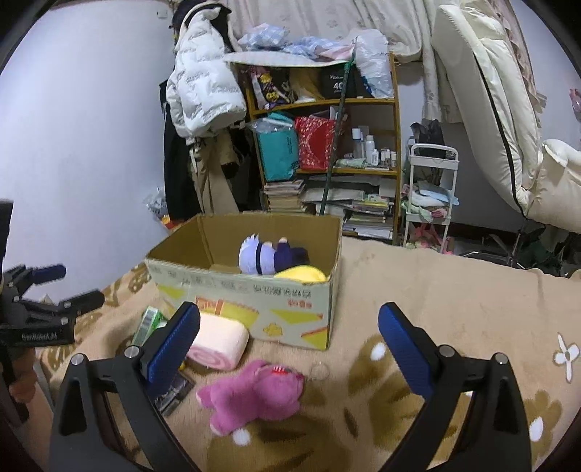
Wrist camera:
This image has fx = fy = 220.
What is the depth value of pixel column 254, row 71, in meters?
0.800m
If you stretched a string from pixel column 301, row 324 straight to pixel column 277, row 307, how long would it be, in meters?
0.033m
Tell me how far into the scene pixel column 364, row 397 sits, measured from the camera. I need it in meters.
0.188m
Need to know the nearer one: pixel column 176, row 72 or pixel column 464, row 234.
pixel column 176, row 72
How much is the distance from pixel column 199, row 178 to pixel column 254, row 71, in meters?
0.603m
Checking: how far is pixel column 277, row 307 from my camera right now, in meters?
0.219m
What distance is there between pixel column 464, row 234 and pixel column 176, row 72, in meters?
1.751m
